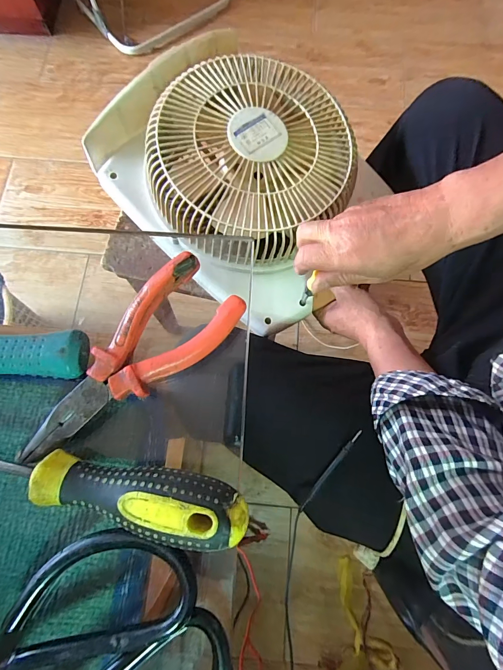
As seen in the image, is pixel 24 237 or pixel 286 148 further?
pixel 24 237

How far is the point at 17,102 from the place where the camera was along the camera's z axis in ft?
3.310

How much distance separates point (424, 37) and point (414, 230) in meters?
1.234

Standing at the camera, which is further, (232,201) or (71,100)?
(71,100)

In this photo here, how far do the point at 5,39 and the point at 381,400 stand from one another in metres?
1.515

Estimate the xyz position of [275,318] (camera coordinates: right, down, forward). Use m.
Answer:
(0.032, -0.021, 0.445)

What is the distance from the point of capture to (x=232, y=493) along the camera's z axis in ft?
0.512

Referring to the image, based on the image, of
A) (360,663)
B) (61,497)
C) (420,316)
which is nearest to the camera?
(61,497)

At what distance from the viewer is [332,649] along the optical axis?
23.62 inches

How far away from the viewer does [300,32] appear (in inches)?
41.61

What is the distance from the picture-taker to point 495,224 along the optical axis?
26.7cm

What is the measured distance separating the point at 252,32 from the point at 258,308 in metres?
1.089

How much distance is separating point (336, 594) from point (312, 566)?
0.061 meters

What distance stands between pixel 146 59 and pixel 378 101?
72.1 cm

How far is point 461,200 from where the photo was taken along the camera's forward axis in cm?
27.2

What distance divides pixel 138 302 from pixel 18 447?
0.105m

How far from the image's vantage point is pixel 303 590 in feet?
2.162

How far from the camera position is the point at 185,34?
3.582 feet

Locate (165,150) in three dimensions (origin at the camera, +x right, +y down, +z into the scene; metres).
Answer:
(-0.099, -0.214, 0.393)

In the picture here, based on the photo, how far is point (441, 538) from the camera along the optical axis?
23.5 cm

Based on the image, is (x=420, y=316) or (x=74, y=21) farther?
(x=74, y=21)

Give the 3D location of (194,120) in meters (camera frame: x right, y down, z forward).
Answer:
(-0.067, -0.252, 0.399)

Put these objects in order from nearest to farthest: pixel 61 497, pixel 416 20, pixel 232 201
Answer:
1. pixel 61 497
2. pixel 232 201
3. pixel 416 20
